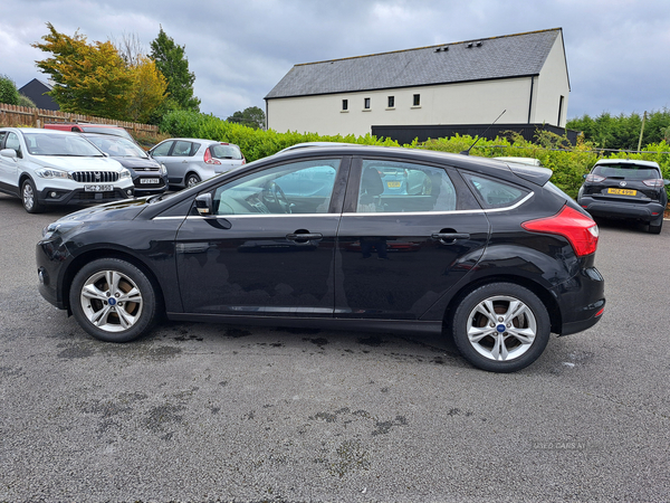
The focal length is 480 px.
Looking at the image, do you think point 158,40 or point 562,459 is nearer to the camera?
point 562,459

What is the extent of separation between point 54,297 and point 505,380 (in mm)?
3509

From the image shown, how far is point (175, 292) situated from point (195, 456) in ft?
4.93

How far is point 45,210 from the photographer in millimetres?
10141

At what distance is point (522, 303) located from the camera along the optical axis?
3.37 metres

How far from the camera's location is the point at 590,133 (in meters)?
55.3

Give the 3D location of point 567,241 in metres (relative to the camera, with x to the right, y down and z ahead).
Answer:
(1.62, -0.07, 3.34)

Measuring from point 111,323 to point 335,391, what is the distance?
1.93 meters

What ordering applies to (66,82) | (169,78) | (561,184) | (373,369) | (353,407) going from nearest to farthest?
(353,407)
(373,369)
(561,184)
(66,82)
(169,78)

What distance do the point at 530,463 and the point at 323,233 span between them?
75.0 inches

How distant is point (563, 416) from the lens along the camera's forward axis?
9.59ft

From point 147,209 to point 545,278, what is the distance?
3.00 metres

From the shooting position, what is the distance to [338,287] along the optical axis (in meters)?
3.49

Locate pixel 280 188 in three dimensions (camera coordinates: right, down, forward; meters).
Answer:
(-0.41, -0.48, 3.63)

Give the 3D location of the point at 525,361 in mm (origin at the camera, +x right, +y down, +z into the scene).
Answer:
(1361, 786, 3424)

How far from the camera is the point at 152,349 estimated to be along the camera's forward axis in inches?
146

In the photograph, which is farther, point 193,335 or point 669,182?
point 669,182

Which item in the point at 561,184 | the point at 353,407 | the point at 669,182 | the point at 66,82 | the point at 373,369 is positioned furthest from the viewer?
the point at 66,82

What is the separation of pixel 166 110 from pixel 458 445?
122 ft

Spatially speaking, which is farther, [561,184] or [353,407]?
[561,184]

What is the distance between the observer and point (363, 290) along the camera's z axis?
11.4ft

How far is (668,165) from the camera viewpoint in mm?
13930

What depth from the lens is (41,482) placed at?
222cm
